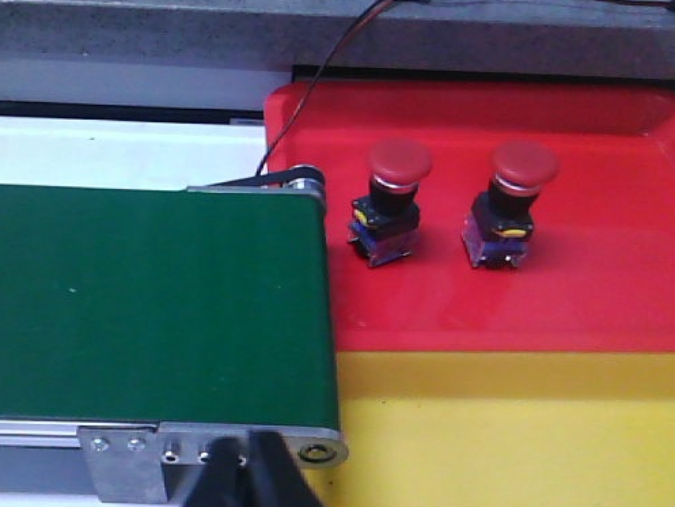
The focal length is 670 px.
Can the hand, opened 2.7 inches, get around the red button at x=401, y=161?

yep

